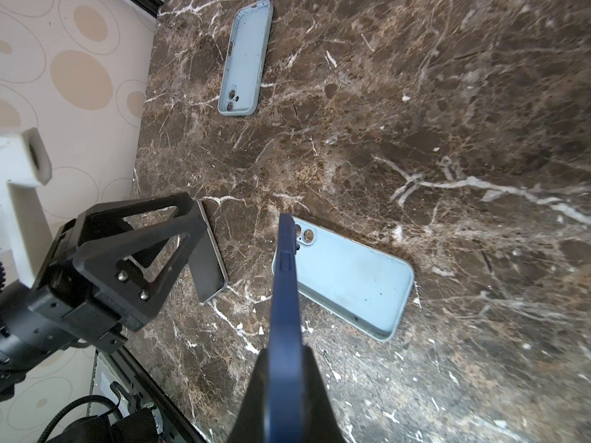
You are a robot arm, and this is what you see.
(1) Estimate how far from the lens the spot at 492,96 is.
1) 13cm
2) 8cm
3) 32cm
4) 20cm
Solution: 4) 20cm
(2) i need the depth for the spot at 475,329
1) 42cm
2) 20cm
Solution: 2) 20cm
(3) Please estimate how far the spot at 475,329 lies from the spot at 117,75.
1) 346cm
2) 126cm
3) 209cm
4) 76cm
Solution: 4) 76cm
